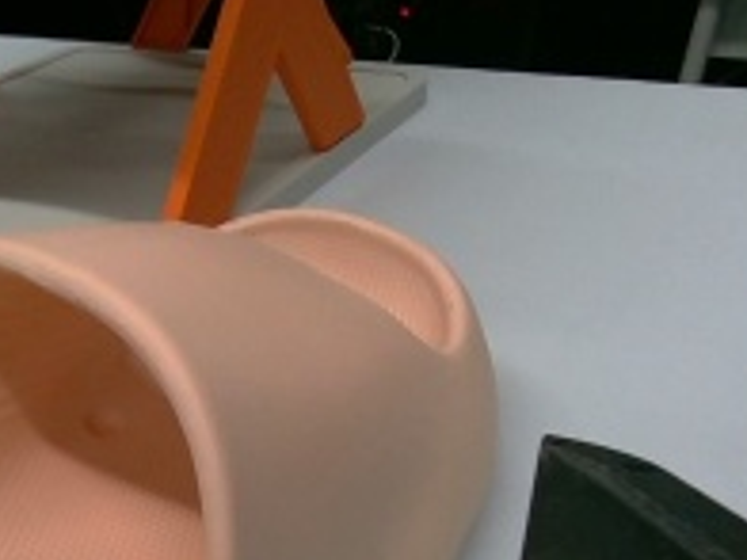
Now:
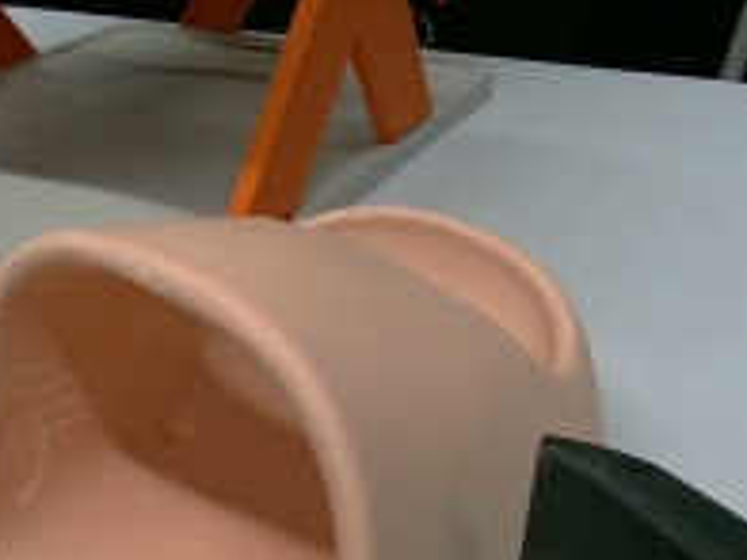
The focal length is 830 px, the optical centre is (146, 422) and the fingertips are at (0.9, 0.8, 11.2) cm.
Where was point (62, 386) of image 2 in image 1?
out of view
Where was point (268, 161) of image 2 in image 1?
[197, 172]
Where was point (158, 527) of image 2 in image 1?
[85, 513]
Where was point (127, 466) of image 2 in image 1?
[54, 457]
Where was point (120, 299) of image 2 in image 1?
[36, 300]
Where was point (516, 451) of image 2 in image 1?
[401, 433]
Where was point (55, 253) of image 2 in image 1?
out of view
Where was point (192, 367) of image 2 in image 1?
[118, 363]
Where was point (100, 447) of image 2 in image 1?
[27, 440]
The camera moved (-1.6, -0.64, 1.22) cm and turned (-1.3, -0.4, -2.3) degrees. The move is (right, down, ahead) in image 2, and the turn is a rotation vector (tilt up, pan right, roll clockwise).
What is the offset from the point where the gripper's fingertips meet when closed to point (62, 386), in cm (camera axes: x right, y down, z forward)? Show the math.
Match in image 1: out of view, so can't triangulate
Estimated depth ≈ 17.0 cm
Right of the camera = (x − centre x) × depth / focal length = (62 − 146) × 17.0 / 830 = -1.7 cm
Down from the camera = (y − centre y) × depth / focal length = (386 − 422) × 17.0 / 830 = -0.7 cm
Offset = (right, down, depth) − fingertips = (-1.7, -0.7, 17.0) − (0.9, 0.8, 11.2) = (-2.6, -1.5, 5.8) cm
Between the fingers? no
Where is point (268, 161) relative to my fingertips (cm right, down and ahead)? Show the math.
Match in image 1: (197, 172)
Lens distortion: small
With the camera's turn undone = (197, 172) rotated by (1.3, 0.4, 2.3) degrees = (214, 154)
Disparity in x = 214 − 268 = -54 px
Pixels from centre = 214 − 146 = 68 px
Depth = (focal length × move right − pixels from centre × move ahead) / disparity = (830 × (-1.6) − 68 × 1.22) / (-54) = (-1328 − 82.96) / (-54) = -1410.96 / (-54) = 26.1 cm
Right of the camera = (x − centre x) × depth / focal length = (268 − 146) × 26.1 / 830 = 3.8 cm
Down from the camera = (y − centre y) × depth / focal length = (161 − 422) × 26.1 / 830 = -8.2 cm
Offset = (right, down, depth) − fingertips = (3.8, -8.2, 26.1) − (0.9, 0.8, 11.2) = (2.9, -9.0, 14.9) cm
Between the fingers? no
